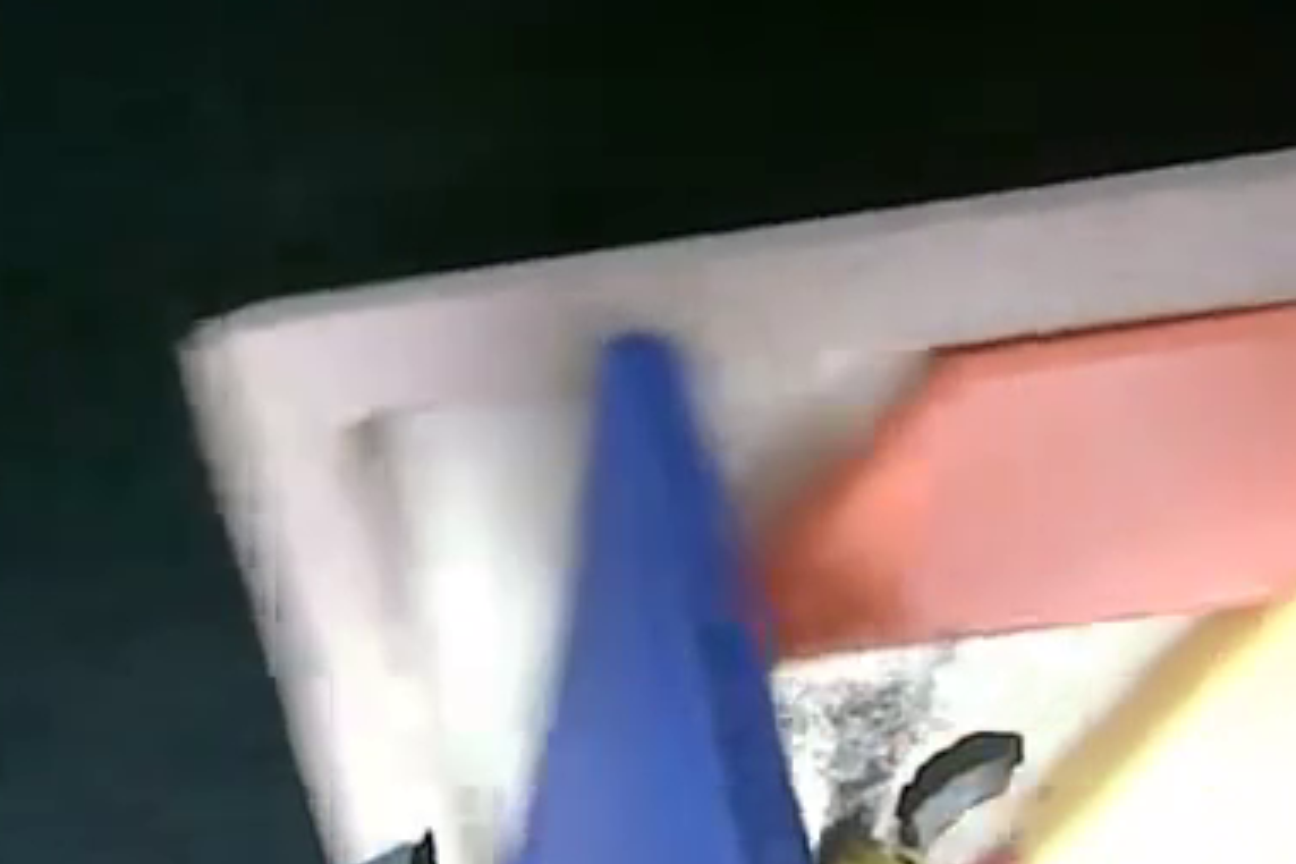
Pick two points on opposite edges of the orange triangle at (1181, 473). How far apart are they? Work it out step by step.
Real span ≈ 2.6 cm
Opposite edges: (1161, 324), (1200, 614)
Apparent span = √((1200 − 1161)² + (614 − 324)²) = 293 px
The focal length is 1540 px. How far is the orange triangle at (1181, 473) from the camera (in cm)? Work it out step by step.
Depth = focal length × real span / apparent span = 1540 × 2.6 / 293 = 13.7 cm
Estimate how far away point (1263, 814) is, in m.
0.14
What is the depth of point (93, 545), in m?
0.14
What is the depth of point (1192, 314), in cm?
12.3
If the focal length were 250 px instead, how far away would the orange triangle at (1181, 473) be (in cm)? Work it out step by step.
Depth = focal length × real span / apparent span = 250 × 2.6 / 293 = 2.2 cm
